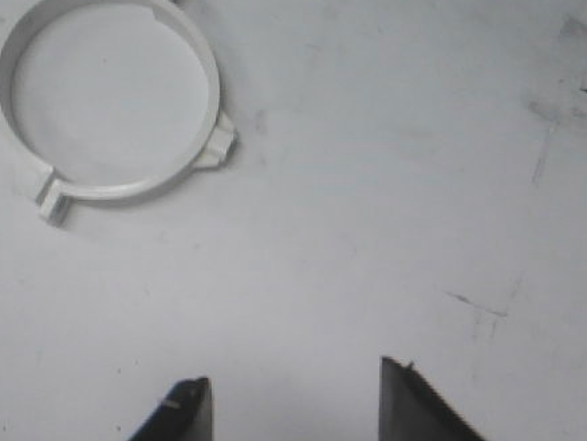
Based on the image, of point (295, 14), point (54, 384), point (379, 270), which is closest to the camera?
point (54, 384)

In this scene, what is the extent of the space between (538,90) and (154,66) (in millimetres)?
221

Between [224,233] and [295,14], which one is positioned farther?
[295,14]

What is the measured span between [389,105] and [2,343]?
0.245m

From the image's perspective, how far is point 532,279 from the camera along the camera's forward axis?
0.365 m

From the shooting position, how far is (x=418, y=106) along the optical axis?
383 millimetres

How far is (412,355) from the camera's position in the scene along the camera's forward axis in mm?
350

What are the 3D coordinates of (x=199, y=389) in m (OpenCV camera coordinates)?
(-0.015, 0.027, 0.106)

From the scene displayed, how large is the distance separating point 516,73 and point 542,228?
93 mm

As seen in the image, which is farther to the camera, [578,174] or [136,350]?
[578,174]

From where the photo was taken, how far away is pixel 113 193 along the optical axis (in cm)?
34.8

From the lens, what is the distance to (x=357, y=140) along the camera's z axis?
14.78 inches

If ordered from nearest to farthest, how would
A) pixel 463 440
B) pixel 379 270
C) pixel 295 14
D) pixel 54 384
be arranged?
pixel 463 440
pixel 54 384
pixel 379 270
pixel 295 14

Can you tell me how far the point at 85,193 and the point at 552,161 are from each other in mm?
260

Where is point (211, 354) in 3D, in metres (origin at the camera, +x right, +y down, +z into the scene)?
(-0.043, 0.070, 0.342)

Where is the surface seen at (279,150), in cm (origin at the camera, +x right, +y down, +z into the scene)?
(-0.8, -3.9, 37.0)

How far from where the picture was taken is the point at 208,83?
0.375 metres

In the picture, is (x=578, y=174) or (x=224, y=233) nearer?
(x=224, y=233)

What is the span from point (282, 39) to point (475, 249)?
0.532 ft

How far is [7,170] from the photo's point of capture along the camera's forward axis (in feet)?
1.161

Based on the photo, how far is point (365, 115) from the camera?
1.243ft

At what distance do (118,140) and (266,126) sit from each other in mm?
81

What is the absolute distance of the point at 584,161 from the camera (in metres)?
0.383
